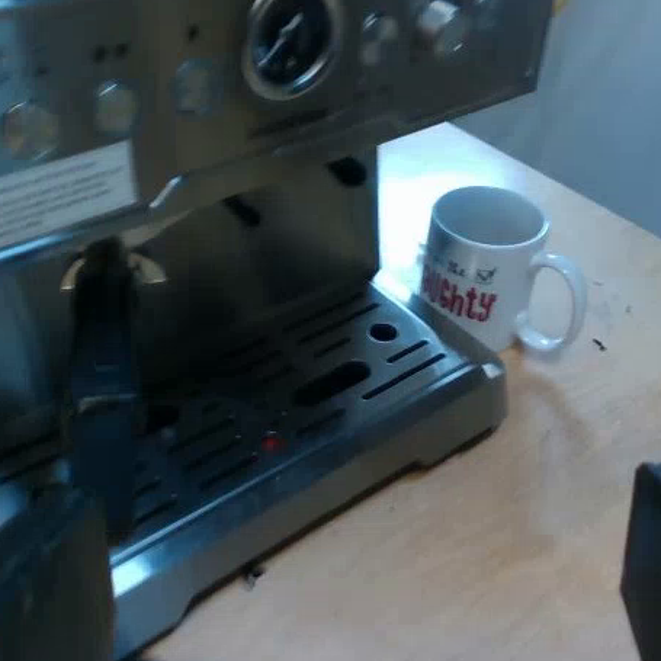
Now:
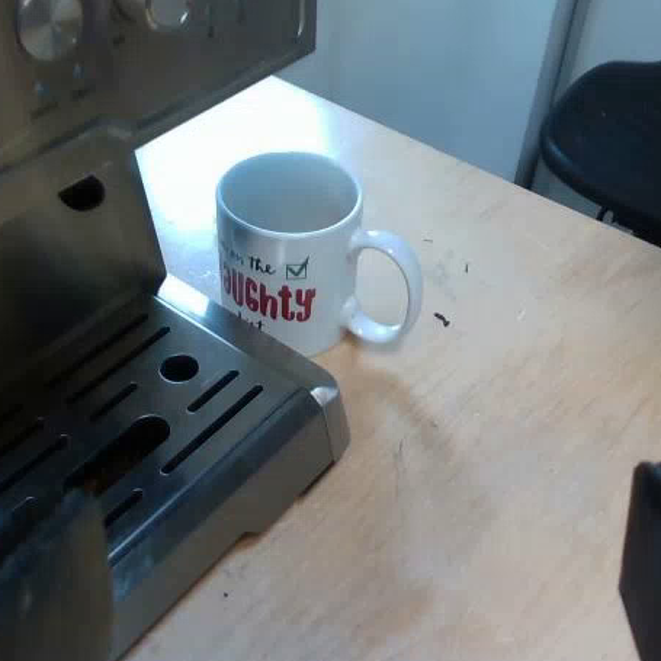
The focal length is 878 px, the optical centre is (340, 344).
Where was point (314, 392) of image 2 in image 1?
[485, 366]
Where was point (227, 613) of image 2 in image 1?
[392, 520]
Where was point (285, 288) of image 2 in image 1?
[473, 290]
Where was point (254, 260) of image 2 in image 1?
[452, 264]
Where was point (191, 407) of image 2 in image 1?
[388, 359]
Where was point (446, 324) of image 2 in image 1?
[602, 349]
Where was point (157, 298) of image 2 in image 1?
[372, 283]
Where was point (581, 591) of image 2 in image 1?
out of view
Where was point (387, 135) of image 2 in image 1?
[573, 198]
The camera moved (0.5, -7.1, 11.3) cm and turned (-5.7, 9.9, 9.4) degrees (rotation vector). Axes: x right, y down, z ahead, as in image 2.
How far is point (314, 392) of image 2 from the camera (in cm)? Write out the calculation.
Match in image 1: (485, 366)
Lens distortion: small
Without the rotation = (485, 366) rotated by (5.7, -9.9, -9.4) degrees = (327, 268)
Disparity in y = 268 - 392 = -124 px
Pixels from centre = 268 - 344 = -76 px
Depth = (focal length · move down - pixels from centre · move ahead) / disparity = (878 · (-7.1) - (-76) · 11.3) / (-124) = (-6233.8 - (-858.8)) / (-124) = -5375 / (-124) = 43.3 cm
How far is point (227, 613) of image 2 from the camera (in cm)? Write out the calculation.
Match in image 1: (392, 520)
Lens distortion: small
Without the rotation = (392, 520) rotated by (5.7, -9.9, -9.4) degrees = (261, 433)
Disparity in y = 433 - 613 = -180 px
Pixels from centre = 433 - 344 = 89 px
Depth = (focal length · move down - pixels from centre · move ahead) / disparity = (878 · (-7.1) - 89 · 11.3) / (-180) = (-6233.8 - 1005.7) / (-180) = -7239.5 / (-180) = 40.2 cm
